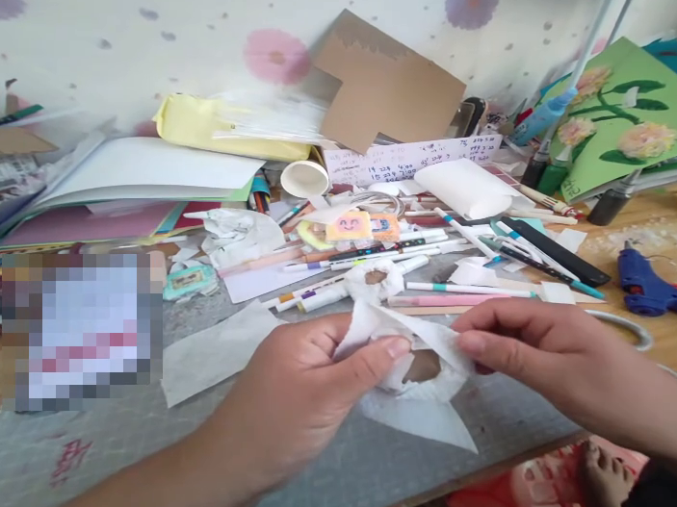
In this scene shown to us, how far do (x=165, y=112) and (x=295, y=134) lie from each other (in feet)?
0.545

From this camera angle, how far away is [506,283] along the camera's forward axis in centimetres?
30.6

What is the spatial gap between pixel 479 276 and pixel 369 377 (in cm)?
20.4

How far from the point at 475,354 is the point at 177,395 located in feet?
0.751

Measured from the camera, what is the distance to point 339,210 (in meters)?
0.358

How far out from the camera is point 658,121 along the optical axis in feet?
0.912

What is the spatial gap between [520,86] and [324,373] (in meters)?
0.711

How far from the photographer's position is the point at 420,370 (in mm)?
182

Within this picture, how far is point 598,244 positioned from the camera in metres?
0.338

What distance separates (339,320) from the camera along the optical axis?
18.4 centimetres

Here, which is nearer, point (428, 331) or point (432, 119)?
point (428, 331)

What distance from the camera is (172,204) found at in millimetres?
473

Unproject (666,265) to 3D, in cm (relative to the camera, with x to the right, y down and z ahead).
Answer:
(39.4, 2.4, 30.0)

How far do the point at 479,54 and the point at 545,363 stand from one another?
2.073 feet

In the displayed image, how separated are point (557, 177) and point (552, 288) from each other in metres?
0.262

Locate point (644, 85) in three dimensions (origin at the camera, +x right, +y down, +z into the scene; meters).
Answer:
(0.406, -0.294, 0.285)

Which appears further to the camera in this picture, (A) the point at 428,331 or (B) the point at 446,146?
(B) the point at 446,146

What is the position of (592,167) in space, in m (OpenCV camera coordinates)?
(0.365, -0.160, 0.351)

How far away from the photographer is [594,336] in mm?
134

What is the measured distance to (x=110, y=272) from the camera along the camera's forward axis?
0.366 m
